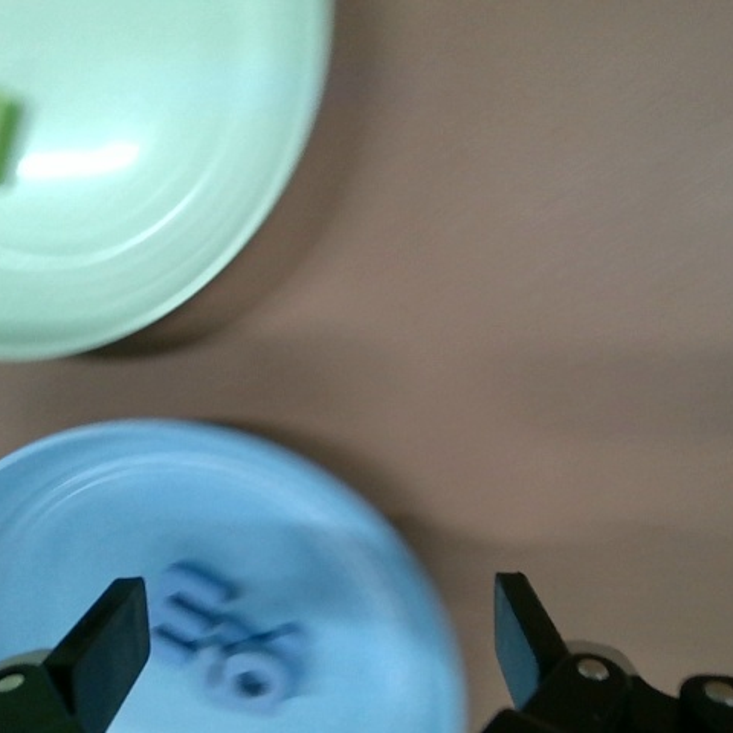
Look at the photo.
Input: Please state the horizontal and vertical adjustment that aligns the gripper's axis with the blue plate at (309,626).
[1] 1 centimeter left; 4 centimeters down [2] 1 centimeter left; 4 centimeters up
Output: [1]
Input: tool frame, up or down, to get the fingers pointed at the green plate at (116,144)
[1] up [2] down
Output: [1]
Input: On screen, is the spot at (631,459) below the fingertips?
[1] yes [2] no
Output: [2]
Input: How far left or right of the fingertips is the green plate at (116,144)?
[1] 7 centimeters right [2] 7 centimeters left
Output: [2]
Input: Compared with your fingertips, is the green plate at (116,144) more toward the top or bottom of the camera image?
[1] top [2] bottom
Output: [1]
